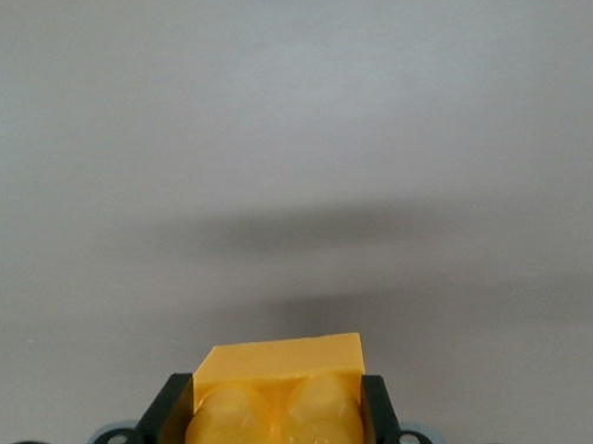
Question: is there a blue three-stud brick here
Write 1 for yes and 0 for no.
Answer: 0

Question: depth from camera for the spot at pixel (585, 390)
Give it in centimeters.
Answer: 32.9

Question: What depth would a depth sensor at the camera report for the spot at pixel (409, 109)? Give it in centimeters.
Answer: 30.4

Question: Which one is more in the foreground, the yellow block or the spot at pixel (356, 227)?
Answer: yellow block

